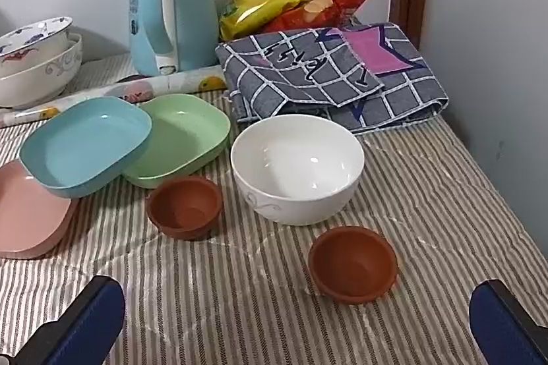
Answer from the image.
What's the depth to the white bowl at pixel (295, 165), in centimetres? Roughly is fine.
~41 cm

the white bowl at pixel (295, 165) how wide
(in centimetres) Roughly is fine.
~12 cm

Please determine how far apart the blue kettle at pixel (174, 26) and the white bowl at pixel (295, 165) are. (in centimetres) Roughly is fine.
~28 cm

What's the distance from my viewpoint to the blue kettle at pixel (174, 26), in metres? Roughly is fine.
~0.53 m

